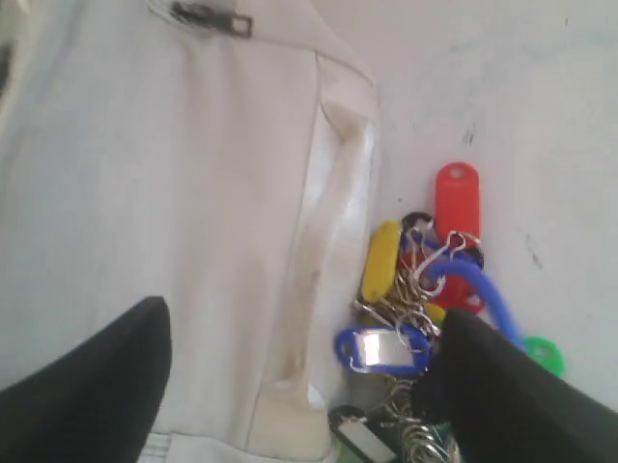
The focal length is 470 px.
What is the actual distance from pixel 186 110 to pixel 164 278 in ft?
0.279

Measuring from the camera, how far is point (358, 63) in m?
0.289

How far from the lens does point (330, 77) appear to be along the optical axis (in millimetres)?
260

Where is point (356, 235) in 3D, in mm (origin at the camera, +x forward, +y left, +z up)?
(234, -24, -12)

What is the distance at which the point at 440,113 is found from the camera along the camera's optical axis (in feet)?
0.886

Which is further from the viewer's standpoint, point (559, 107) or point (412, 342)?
point (559, 107)

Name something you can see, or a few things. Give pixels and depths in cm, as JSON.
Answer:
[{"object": "key tags", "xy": [415, 289], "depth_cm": 22.4}]

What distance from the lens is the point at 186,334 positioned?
22.1 cm

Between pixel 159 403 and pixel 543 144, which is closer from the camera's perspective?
pixel 159 403

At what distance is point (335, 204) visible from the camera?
0.240 metres

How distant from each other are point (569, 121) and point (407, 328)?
134mm

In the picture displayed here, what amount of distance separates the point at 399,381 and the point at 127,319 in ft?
0.470

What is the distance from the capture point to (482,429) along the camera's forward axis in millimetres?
94

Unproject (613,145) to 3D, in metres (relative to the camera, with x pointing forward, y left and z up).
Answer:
(0.232, -0.147, 0.032)

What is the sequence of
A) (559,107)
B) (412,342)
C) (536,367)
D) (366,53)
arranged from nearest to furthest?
(536,367), (412,342), (559,107), (366,53)

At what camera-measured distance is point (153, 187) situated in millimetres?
232

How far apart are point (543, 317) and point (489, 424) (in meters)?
0.158

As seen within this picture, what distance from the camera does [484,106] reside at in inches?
10.26
